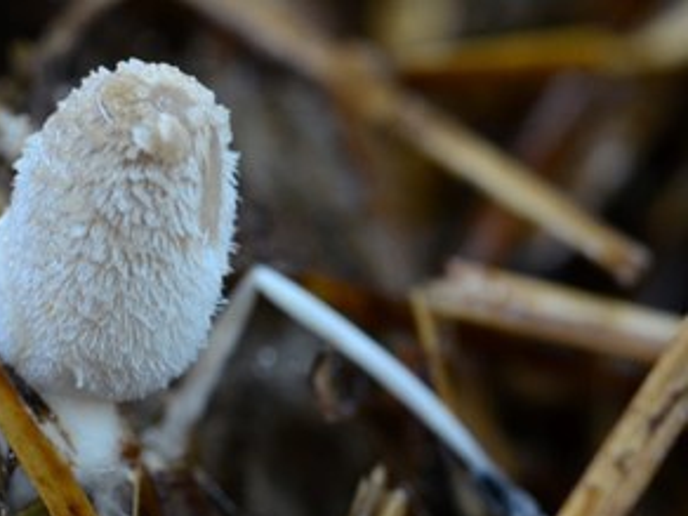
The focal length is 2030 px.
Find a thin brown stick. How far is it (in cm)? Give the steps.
Pixel: (550, 312)
Opposite edges: (425, 286), (672, 338)
Apparent span = sqrt((672 - 425)^2 + (338 - 286)^2) = 252 px
Physical span ≈ 2.0 cm
Depth = focal length * physical span / apparent span = 2030 * 2.0 / 252 = 16.1 cm
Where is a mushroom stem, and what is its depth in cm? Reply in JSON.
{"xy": [95, 453], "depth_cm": 12.8}
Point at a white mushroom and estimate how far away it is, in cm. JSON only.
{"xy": [114, 253], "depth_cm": 11.7}
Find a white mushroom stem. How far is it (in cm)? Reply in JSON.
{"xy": [361, 356], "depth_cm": 14.2}
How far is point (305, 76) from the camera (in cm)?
18.9
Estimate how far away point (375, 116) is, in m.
0.191
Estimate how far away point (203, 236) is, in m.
0.118
